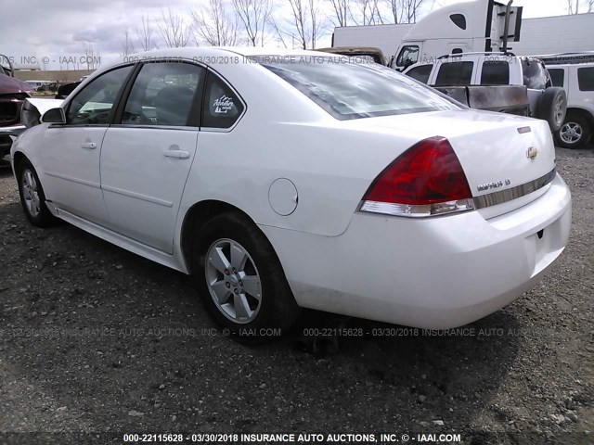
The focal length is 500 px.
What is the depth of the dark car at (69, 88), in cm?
723.0
